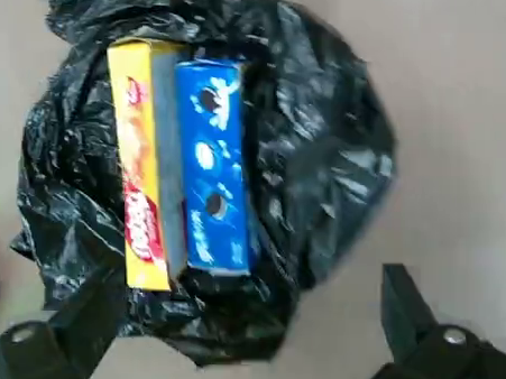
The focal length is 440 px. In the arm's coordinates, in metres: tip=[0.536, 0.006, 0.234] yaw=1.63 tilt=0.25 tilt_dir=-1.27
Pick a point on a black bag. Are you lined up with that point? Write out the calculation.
Black bag: pixel (318, 145)
Spot straight below the gripper: (320, 167)
Gap right in the picture ≈ -0.001 m
Gap up in the picture ≈ 0.016 m
Picture right, in the arm's axes = (cos(yaw), sin(yaw)) = (cos(1.63), sin(1.63)) = (-0.059, 0.998)
Picture up, in the arm's axes = (-sin(yaw), cos(yaw)) = (-0.998, -0.059)
Move = gap right · picture right + gap up · picture up = -0.001 · (-0.059, 0.998) + 0.016 · (-0.998, -0.059) = (-0.016, -0.002) m
Target = tip + move = (0.536, 0.006) + (-0.016, -0.002) = (0.520, 0.004) m
Distance to move = √((-0.016)² + (-0.002)²) = 0.016 m
Lined up (within 0.02 m)? 0.016 < 0.02, so yes
